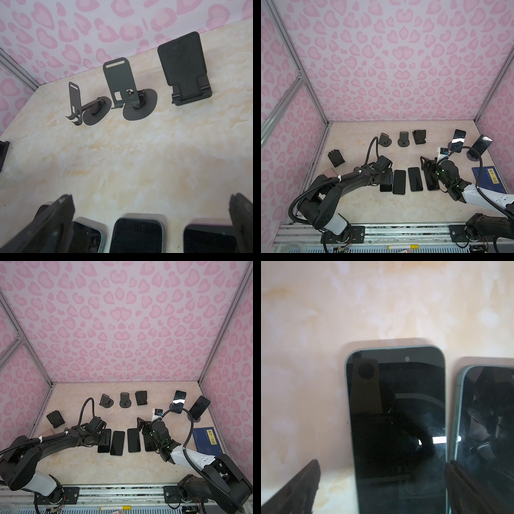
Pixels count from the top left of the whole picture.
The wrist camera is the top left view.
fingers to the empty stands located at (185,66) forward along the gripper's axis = 21.0 centimetres
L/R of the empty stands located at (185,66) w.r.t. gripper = right
